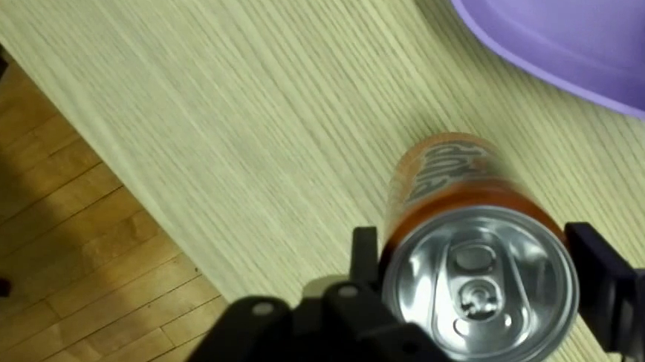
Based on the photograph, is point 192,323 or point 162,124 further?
point 192,323

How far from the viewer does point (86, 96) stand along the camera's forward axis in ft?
0.970

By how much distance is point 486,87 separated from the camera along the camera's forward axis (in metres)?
0.263

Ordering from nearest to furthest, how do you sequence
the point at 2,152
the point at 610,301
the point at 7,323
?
the point at 610,301
the point at 2,152
the point at 7,323

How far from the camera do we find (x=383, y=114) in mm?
275

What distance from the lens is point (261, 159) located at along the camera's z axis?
0.291m

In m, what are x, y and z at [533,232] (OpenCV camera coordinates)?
(0.056, 0.014, 0.140)

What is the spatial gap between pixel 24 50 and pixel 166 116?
0.251 feet

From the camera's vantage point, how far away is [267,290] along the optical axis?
1.028 feet

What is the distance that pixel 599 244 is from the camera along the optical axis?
0.468 ft

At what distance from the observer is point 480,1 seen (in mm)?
247

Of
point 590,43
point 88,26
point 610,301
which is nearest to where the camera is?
point 610,301

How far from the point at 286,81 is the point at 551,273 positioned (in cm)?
17.6

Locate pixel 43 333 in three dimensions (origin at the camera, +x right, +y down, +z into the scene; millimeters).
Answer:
(-594, 329, 1214)

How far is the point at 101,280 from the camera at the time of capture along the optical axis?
1154 millimetres

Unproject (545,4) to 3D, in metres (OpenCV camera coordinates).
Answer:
(0.103, -0.082, 0.247)

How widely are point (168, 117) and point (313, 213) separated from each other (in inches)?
3.55

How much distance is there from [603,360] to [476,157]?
18.7cm

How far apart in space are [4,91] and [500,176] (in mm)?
1129

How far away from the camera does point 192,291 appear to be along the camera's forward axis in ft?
3.712

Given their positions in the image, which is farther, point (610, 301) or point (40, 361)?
point (40, 361)

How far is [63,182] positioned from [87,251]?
14.6cm

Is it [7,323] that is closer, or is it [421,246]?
[421,246]
